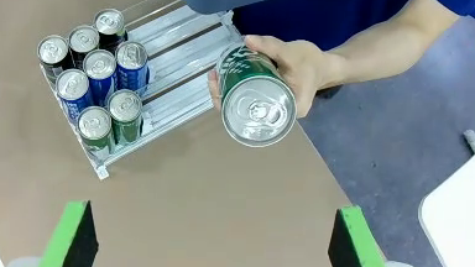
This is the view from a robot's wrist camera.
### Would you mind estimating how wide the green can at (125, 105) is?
4.6 cm

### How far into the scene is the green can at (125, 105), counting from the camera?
65.8 cm

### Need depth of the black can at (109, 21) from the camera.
72.8 cm

